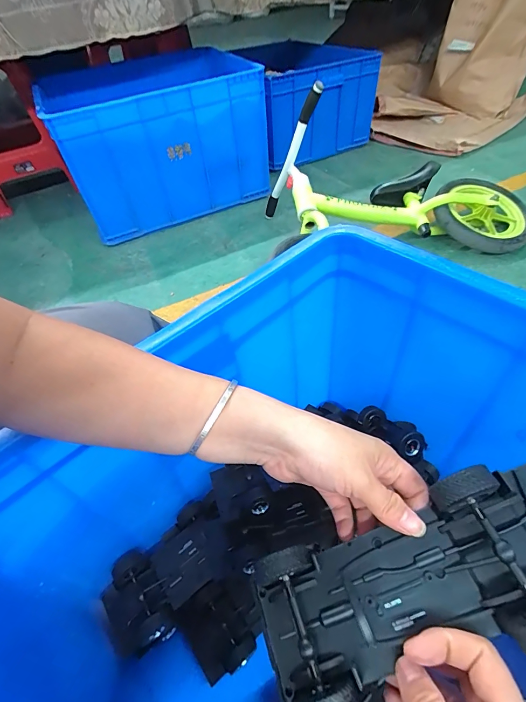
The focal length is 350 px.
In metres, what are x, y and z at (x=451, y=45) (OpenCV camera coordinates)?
(0.714, -1.153, 1.341)

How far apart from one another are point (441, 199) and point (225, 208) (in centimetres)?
64.3

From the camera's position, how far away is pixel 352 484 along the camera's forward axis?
0.213 m

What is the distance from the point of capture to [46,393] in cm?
22.1

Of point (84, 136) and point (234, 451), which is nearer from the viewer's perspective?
point (234, 451)

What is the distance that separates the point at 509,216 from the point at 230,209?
0.799 metres

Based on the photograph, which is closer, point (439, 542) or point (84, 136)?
point (439, 542)

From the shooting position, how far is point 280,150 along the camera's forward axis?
123.7cm

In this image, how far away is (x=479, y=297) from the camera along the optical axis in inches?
12.63

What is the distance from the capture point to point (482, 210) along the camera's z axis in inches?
36.84

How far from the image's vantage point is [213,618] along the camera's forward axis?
441 millimetres

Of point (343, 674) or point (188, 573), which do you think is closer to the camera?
point (343, 674)

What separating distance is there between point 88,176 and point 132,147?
0.135 meters

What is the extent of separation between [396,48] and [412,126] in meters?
0.481

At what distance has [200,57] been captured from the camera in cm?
120.7

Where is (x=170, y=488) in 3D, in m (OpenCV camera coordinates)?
(-0.119, 0.175, 0.454)

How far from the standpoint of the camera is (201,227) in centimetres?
111.3

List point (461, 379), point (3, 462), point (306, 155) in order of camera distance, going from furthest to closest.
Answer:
1. point (306, 155)
2. point (461, 379)
3. point (3, 462)

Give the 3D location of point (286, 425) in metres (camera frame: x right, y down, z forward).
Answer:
(0.015, 0.045, 0.217)

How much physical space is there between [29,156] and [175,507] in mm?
1320

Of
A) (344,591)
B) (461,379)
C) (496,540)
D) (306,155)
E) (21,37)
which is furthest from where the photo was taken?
(306,155)

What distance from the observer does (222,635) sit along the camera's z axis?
42.9cm

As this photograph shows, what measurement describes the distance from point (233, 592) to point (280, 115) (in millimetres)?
1327
